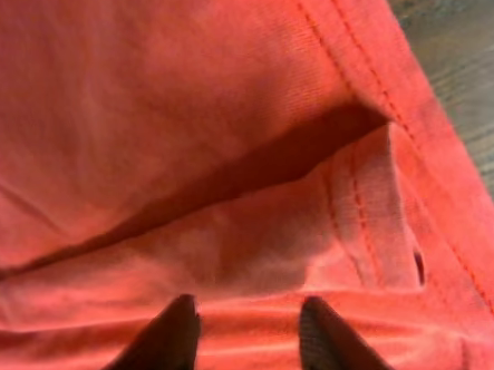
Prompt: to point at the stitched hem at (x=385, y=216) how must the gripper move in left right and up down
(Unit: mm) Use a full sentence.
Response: To center the stitched hem at (x=385, y=216) on the tool axis, the gripper moves 31 millimetres to the right and 31 millimetres up.

